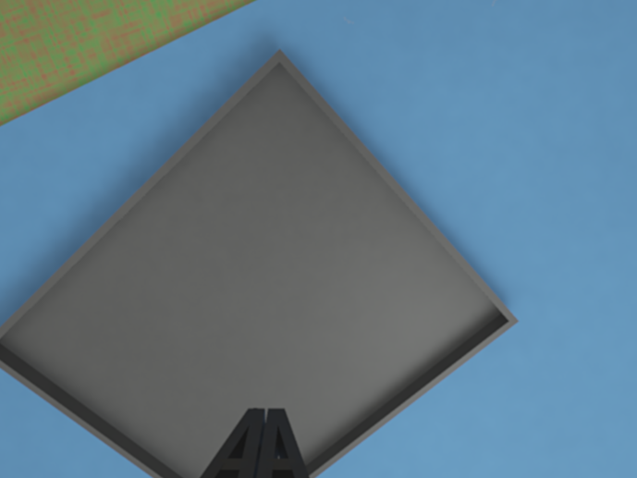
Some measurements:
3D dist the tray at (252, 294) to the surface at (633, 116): 17.9 cm
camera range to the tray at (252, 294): 21.7 cm
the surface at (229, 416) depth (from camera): 23.8 cm
